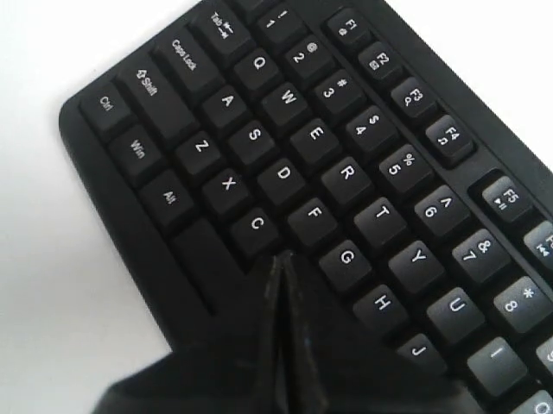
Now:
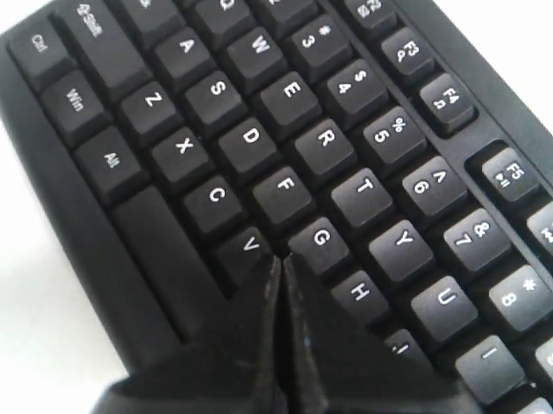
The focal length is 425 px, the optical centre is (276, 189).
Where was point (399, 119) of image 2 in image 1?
[409, 154]
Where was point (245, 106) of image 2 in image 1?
[278, 148]
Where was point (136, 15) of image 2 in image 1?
[184, 77]
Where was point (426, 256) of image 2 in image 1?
[438, 271]
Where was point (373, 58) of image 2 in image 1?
[384, 104]
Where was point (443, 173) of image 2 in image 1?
[449, 199]
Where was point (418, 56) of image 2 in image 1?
[423, 101]
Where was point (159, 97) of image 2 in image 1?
[206, 144]
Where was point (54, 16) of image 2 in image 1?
[117, 80]
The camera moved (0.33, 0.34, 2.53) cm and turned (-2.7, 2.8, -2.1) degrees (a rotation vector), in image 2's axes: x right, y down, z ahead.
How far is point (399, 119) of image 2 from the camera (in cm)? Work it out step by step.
Match in image 1: (409, 154)
Lens distortion: small
Corrected for the turn = (409, 154) rotated by (2.7, -2.8, 2.1) degrees = (389, 139)
Disparity in y = 139 − 119 = 20 px
Pixels from centre = 139 − 189 = -50 px
Depth = (focal length × move down − pixels from centre × move ahead) / disparity = (425 × 0.34 − (-50) × 2.53) / 20 = (144.5 − (-126.5)) / 20 = 271 / 20 = 13.6 cm
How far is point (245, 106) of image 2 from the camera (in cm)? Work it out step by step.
Match in image 1: (278, 148)
Lens distortion: small
Corrected for the turn = (278, 148) rotated by (2.7, -2.8, 2.1) degrees = (259, 127)
Disparity in y = 127 − 106 = 21 px
Pixels from centre = 127 − 189 = -62 px
Depth = (focal length × move down − pixels from centre × move ahead) / disparity = (425 × 0.34 − (-62) × 2.53) / 21 = (144.5 − (-156.86)) / 21 = 301.36 / 21 = 14.4 cm
